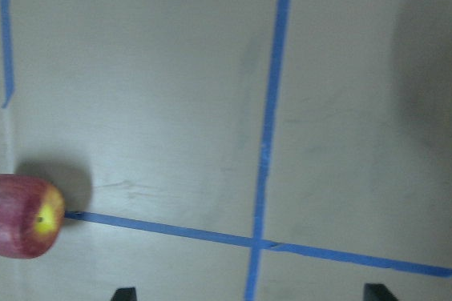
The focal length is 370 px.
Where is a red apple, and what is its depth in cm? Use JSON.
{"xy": [13, 212], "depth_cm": 31.9}
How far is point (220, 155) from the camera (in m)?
0.334
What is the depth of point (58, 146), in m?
0.356
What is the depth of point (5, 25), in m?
0.332
